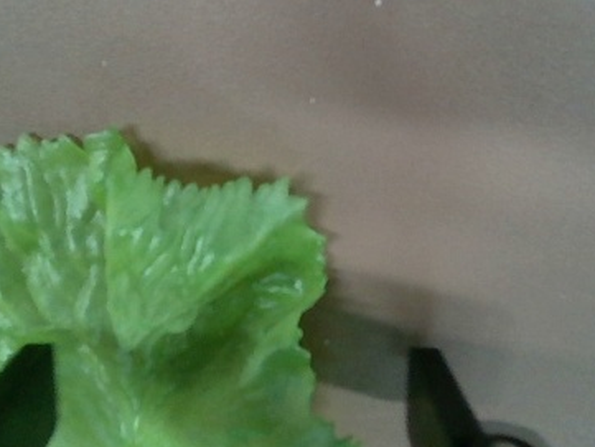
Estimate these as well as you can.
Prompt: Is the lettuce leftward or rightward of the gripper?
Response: left

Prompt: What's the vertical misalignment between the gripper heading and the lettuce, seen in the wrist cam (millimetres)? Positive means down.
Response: -29

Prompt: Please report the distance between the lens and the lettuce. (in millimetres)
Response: 135

